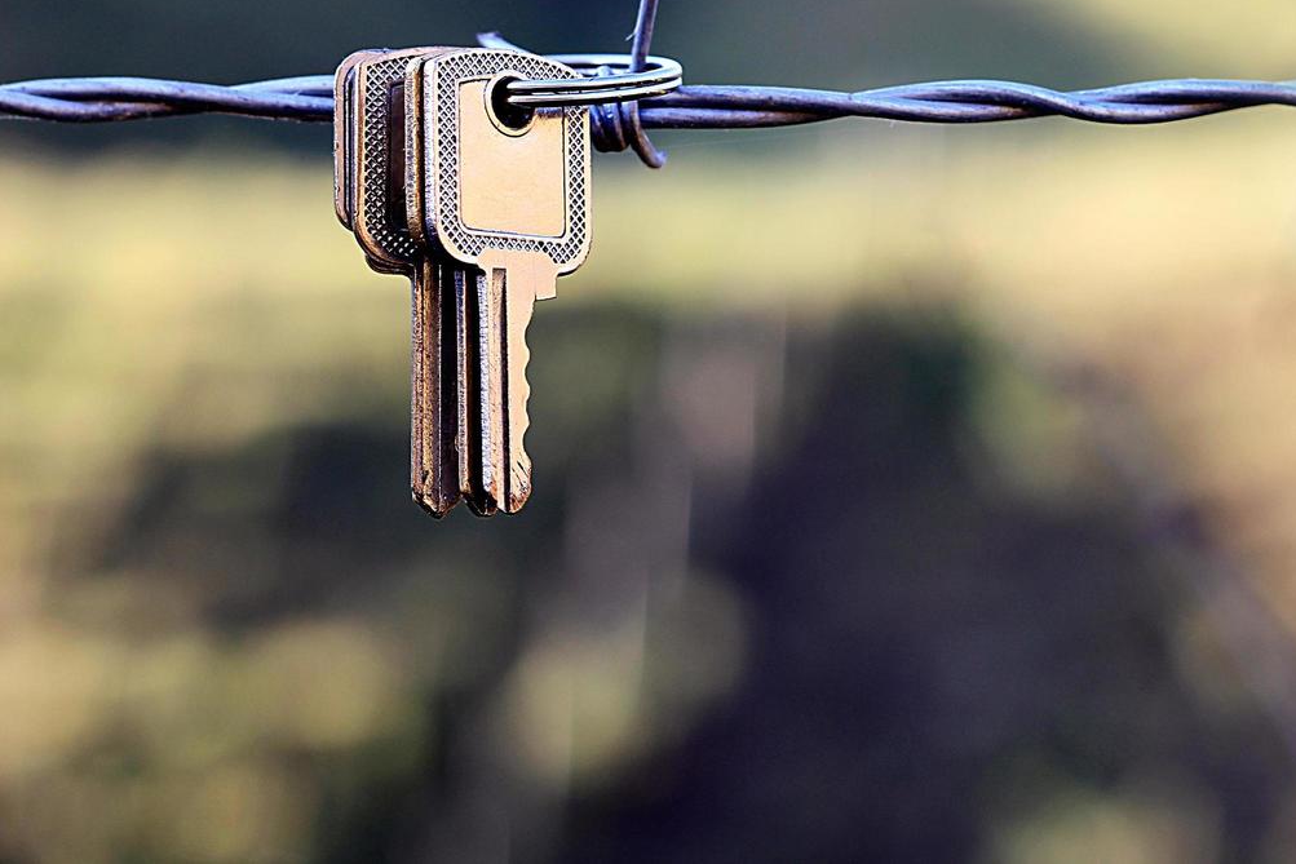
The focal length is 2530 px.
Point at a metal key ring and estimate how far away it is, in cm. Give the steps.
Pixel: (597, 87)
Edges: (504, 98), (684, 75)
Apparent size = √((684 - 504)² + (98 - 75)²) = 181 px
Actual size ≈ 2.1 cm
Distance = focal length · actual size / apparent size = 2530 · 2.1 / 181 = 29.4 cm
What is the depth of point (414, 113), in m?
0.285
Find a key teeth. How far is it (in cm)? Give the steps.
Pixel: (520, 406)
Edges: (517, 512), (520, 302)
Apparent size = √((520 - 517)² + (512 - 302)²) = 210 px
Actual size ≈ 2.5 cm
Distance = focal length · actual size / apparent size = 2530 · 2.5 / 210 = 30.1 cm
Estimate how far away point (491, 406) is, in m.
0.298
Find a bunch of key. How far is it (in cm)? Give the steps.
Pixel: (461, 244)
Edges: (447, 47), (485, 513)
Apparent size = √((485 - 447)² + (513 - 47)²) = 468 px
Actual size ≈ 5.5 cm
Distance = focal length · actual size / apparent size = 2530 · 5.5 / 468 = 29.7 cm
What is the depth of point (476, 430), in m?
0.296
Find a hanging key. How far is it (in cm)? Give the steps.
Pixel: (401, 256)
Edges: (359, 54), (451, 506)
Apparent size = √((451 - 359)² + (506 - 54)²) = 461 px
Actual size ≈ 5.3 cm
Distance = focal length · actual size / apparent size = 2530 · 5.3 / 461 = 29.1 cm
